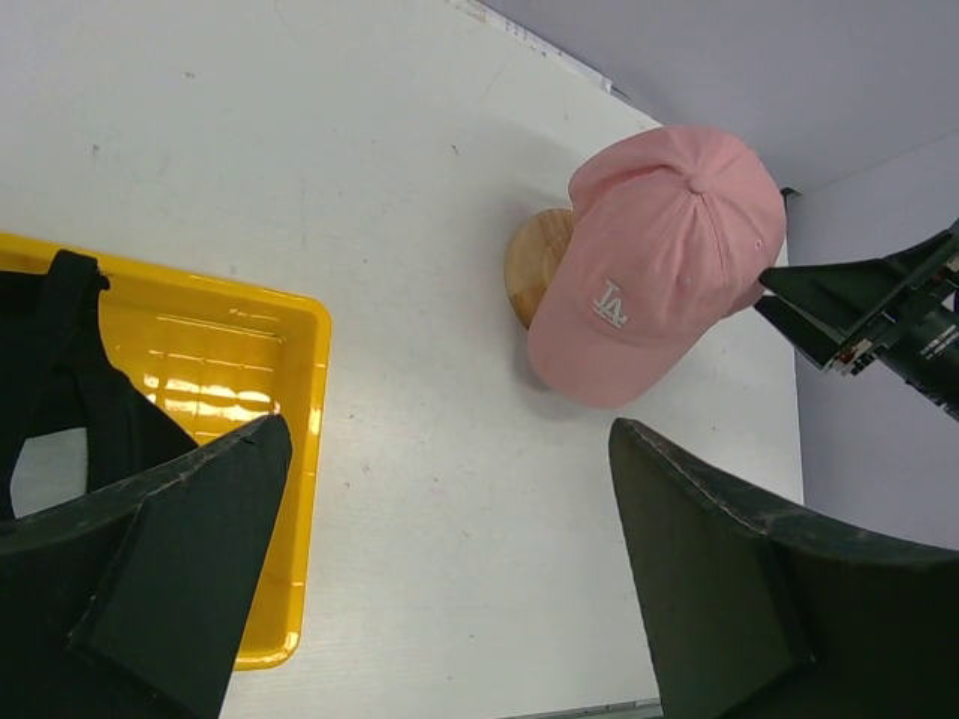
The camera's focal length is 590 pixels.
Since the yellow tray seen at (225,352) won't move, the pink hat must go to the left in the image to meet it.
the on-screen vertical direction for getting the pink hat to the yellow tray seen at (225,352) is down
